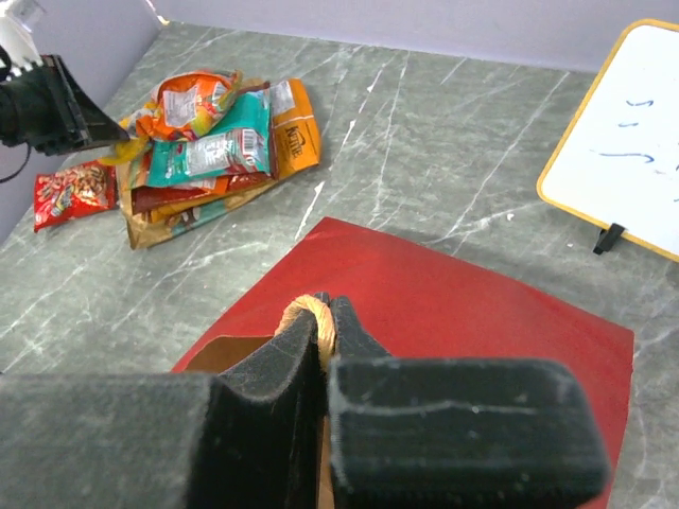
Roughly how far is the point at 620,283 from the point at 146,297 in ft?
1.987

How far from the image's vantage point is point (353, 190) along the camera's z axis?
58.9 cm

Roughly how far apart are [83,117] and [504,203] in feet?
1.702

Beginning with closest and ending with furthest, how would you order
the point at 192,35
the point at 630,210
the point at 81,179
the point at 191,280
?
the point at 630,210
the point at 191,280
the point at 81,179
the point at 192,35

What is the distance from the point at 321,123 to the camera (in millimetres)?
654

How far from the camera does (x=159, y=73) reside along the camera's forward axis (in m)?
0.799

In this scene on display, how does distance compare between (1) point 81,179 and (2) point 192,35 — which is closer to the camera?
(1) point 81,179

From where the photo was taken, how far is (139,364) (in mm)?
551

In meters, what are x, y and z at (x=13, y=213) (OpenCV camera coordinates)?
(-0.591, -0.067, 0.729)

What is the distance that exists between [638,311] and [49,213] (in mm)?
832

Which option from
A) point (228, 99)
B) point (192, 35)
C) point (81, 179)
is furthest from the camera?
point (192, 35)

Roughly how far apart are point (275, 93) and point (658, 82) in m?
0.490

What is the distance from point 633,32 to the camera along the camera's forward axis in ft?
1.439

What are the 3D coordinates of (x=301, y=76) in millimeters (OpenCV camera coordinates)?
(-77, -297, 706)

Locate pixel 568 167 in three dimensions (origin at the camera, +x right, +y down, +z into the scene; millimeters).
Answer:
(254, -97, 477)

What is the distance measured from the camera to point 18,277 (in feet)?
2.180

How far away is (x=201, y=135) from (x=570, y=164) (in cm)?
45.8

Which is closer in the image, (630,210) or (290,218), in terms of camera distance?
(630,210)

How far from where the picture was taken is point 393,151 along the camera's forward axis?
602 millimetres

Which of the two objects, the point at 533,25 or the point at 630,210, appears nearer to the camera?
the point at 630,210

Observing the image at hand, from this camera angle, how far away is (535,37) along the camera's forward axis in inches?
22.77

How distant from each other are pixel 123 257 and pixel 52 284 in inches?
4.95

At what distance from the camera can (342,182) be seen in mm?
598
